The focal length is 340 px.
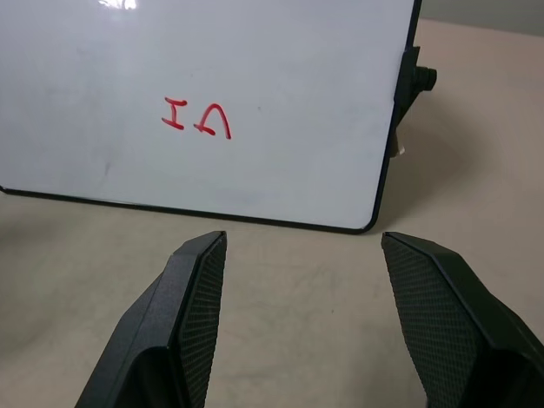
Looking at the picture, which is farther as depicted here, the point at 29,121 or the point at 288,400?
the point at 29,121

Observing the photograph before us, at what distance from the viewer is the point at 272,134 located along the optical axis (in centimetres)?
22.5

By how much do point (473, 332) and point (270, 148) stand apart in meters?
0.18

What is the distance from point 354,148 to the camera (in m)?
0.22

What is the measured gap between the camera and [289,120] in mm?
220

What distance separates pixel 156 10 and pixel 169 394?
8.43 inches

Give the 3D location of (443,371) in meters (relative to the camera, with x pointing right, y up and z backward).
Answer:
(0.035, -0.034, -0.070)

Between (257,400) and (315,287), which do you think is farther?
(315,287)

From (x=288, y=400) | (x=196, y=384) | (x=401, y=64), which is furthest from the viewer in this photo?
(x=401, y=64)

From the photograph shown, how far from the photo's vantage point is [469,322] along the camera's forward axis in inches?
2.48

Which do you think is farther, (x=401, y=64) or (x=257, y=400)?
(x=401, y=64)

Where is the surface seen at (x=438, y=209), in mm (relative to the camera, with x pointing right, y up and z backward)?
(124, -4, -256)

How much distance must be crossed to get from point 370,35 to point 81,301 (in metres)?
0.23

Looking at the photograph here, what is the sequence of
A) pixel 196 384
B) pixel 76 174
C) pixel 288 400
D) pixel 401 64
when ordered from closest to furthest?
1. pixel 196 384
2. pixel 288 400
3. pixel 401 64
4. pixel 76 174

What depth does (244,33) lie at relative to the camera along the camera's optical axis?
204 millimetres

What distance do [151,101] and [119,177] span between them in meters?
0.06

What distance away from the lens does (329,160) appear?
22.7 centimetres

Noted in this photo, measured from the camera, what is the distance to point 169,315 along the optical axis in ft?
0.21

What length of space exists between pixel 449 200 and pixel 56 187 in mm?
300

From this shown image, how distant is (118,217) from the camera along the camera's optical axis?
0.820 ft

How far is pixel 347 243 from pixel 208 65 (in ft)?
0.48

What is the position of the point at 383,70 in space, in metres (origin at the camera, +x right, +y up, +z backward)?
(0.067, 0.081, -0.206)

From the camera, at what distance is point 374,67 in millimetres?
206
